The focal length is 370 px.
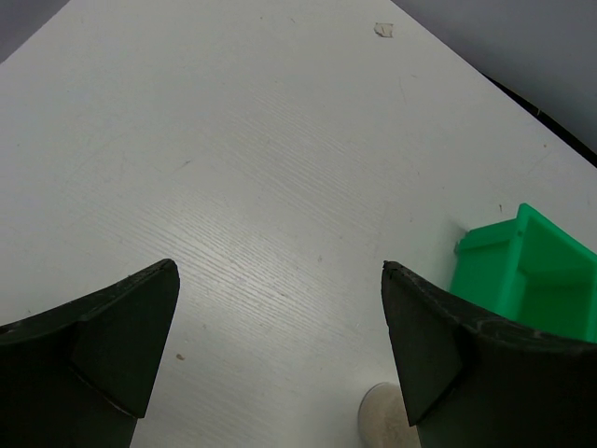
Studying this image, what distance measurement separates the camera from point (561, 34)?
0.450 meters

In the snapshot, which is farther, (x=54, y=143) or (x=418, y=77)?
(x=418, y=77)

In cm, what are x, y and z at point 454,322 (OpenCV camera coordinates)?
(3.8, 2.2, 8.4)

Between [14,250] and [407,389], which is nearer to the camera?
[407,389]

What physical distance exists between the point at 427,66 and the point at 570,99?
0.229 m

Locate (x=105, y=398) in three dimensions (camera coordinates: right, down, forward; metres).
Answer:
(-0.047, 0.043, 0.092)

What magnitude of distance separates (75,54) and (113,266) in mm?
194

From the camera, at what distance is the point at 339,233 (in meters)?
0.370

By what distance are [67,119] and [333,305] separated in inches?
11.33

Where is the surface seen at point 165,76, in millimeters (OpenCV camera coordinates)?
(-120, -144, 347)

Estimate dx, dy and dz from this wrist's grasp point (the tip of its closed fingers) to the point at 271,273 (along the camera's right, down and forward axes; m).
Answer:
(-0.013, 0.025, 0.188)

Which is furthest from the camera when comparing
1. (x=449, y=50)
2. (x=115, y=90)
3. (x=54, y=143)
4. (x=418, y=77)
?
(x=449, y=50)

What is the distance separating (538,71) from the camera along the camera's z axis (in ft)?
1.645

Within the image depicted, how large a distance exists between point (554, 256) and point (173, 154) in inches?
15.90

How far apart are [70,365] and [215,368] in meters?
0.242

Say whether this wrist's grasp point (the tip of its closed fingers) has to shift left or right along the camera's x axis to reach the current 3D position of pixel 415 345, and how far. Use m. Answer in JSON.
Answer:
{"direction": "right", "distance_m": 0.042}

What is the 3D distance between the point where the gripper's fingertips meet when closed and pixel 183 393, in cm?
19.9

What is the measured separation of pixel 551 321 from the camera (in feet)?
1.261

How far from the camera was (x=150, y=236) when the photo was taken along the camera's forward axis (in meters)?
0.309

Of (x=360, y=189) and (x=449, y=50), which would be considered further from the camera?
(x=449, y=50)

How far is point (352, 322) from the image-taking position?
353 millimetres

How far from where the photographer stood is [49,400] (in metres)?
0.071

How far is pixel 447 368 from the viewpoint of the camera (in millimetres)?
87

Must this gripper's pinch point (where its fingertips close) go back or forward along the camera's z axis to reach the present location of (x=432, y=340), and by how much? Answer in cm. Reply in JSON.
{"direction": "back", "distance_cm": 5.4}

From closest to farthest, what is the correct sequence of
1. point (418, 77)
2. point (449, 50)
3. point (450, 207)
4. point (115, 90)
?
point (115, 90), point (450, 207), point (418, 77), point (449, 50)

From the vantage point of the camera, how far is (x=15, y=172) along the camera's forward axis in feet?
0.939

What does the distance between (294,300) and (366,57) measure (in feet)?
0.988
